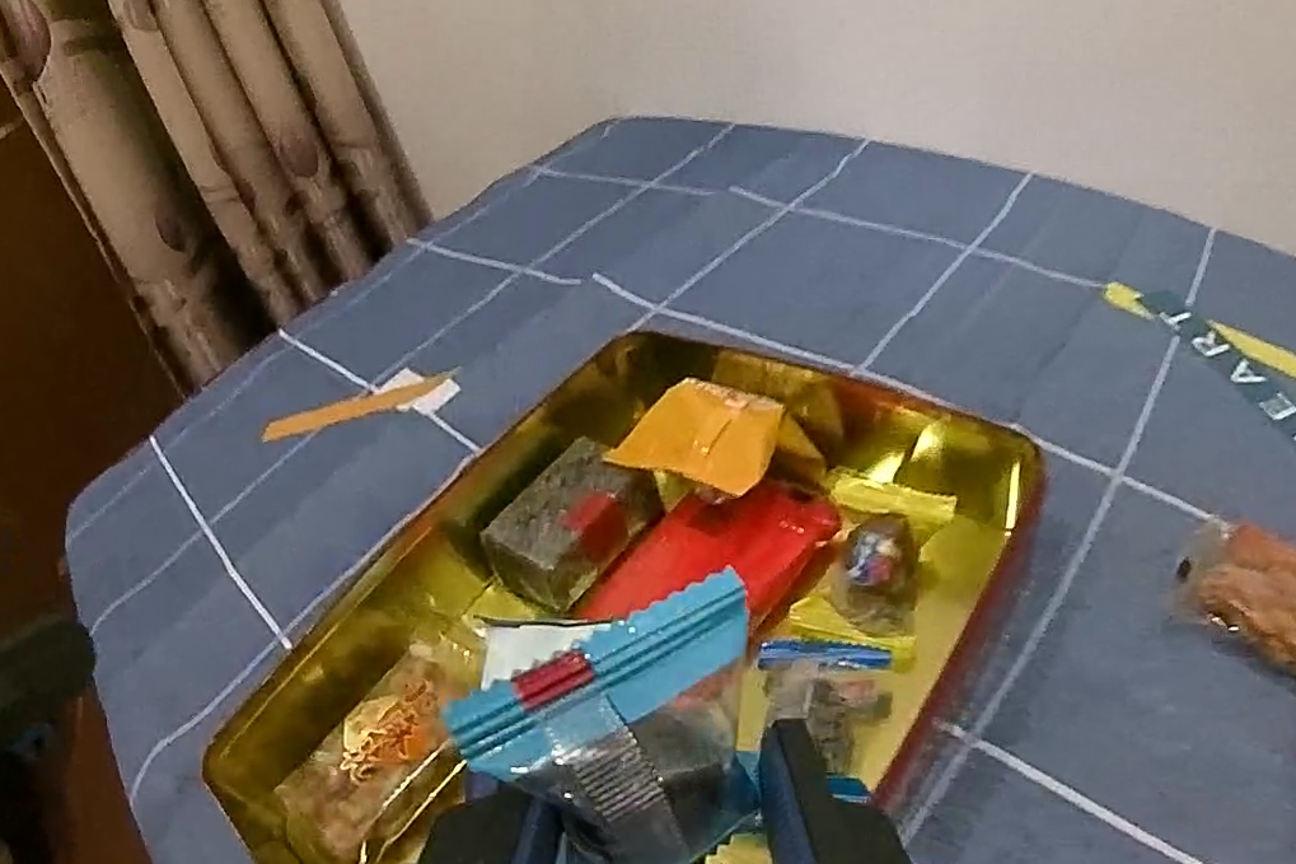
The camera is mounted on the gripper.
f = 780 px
Query: Find an orange packet. Give the pixel, then the depth in centimeters. If something is missing from the image, reply absent.
Result: column 701, row 435, 27.0cm
Query: Where in the image do you see the gold tin, and how far from the camera (in centimeters)? If something is missing from the image, reply absent.
Result: column 993, row 432, 22.7cm
Query: Do you have the HEART label in sight? Yes or no?
Result: yes
Query: Depth of the blue-wrapped snack at pixel column 618, row 734 from the viewer? If something is missing from the image, reply absent.
Result: roughly 9.4cm
